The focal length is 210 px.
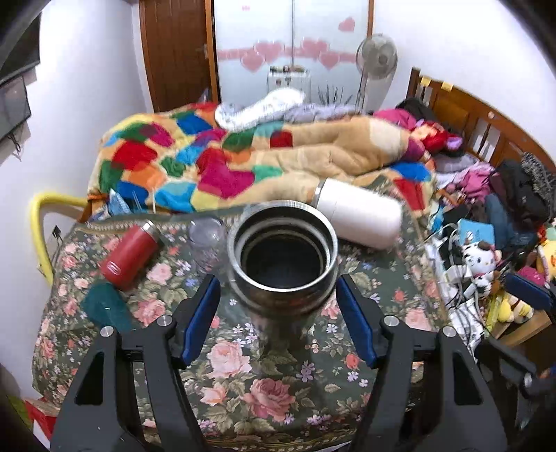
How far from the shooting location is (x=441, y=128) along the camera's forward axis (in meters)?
0.768

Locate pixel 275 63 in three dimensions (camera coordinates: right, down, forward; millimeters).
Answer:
(-26, -1525, 1610)

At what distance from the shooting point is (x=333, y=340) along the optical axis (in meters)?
0.249

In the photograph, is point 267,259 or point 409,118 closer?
point 267,259

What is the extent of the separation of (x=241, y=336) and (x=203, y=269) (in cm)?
10.7

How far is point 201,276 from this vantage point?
31.1 centimetres

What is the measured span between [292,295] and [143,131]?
88.4 cm

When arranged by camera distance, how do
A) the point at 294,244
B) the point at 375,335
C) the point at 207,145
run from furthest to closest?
the point at 207,145, the point at 294,244, the point at 375,335

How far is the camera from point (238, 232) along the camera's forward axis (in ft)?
0.351

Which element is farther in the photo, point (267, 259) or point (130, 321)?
point (130, 321)

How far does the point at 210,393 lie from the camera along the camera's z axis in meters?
0.200

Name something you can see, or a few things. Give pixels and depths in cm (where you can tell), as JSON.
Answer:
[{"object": "white bottle", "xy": [358, 217], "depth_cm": 29.8}, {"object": "red flask", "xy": [130, 256], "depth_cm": 28.3}, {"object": "floral table cloth", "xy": [243, 365], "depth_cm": 22.9}, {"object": "black steel cup", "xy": [284, 259], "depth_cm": 13.8}, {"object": "patchwork quilt", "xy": [243, 160], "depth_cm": 67.5}, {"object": "clear cup", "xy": [207, 240]}]

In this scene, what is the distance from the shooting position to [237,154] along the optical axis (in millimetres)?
710

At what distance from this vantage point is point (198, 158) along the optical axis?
0.677m

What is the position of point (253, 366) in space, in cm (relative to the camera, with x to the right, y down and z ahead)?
(-3.2, 18.2, 22.8)

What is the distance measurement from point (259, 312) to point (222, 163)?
59.0 centimetres

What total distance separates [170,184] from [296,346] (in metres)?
0.565

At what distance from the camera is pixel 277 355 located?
23.9 cm
